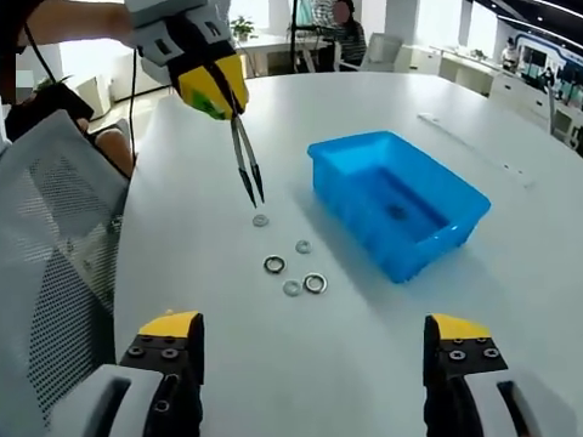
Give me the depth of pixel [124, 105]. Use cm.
Somewhere near 321 cm.
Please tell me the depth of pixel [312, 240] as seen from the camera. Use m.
Maybe 0.24 m.
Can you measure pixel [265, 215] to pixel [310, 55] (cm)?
The distance is about 234 cm.
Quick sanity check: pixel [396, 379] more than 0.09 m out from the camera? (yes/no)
yes
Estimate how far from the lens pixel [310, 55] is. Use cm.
It's roughly 204 cm from the lens.
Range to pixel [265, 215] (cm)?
About 26 cm from the camera.
